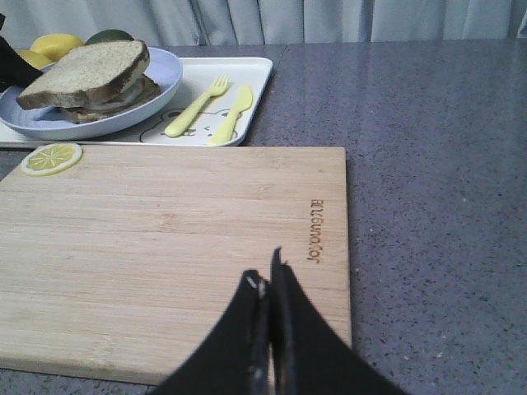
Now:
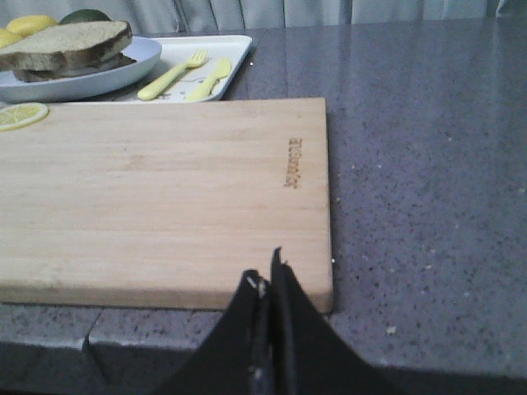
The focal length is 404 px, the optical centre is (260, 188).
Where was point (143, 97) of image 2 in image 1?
[170, 134]
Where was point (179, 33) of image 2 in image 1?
[200, 47]
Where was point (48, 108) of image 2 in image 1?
[82, 148]
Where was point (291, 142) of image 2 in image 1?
[312, 204]
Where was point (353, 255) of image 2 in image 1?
[371, 337]
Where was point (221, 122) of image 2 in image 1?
[246, 174]
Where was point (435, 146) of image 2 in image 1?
[450, 209]
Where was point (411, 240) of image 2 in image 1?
[424, 323]
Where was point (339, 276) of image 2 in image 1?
hidden
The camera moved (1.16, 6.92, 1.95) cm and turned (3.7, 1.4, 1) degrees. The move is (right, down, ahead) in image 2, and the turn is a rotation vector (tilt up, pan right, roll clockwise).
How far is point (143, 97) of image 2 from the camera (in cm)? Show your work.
Same point in image 1: (170, 134)
Lens distortion: small
Corrected for the turn = (170, 134) rotated by (-3.7, -1.4, -1) degrees = (159, 162)
Shift in y = 162 − 97 = 65 px
Pixels from centre = 162 − 188 = -26 px
Depth = (focal length × move down − pixels from centre × move ahead) / shift = (404 × 6.92 − (-26) × 1.95) / 65 = (2795.68 − (-50.7)) / 65 = 2846.38 / 65 = 43.8 cm
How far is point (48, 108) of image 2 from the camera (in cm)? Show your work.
Same point in image 1: (82, 148)
Lens distortion: small
Corrected for the turn = (82, 148) rotated by (-3.7, -1.4, -1) degrees = (70, 177)
Shift in y = 177 − 108 = 69 px
Pixels from centre = 177 − 188 = -11 px
Depth = (focal length × move down − pixels from centre × move ahead) / shift = (404 × 6.92 − (-11) × 1.95) / 69 = (2795.68 − (-21.45)) / 69 = 2817.13 / 69 = 40.8 cm
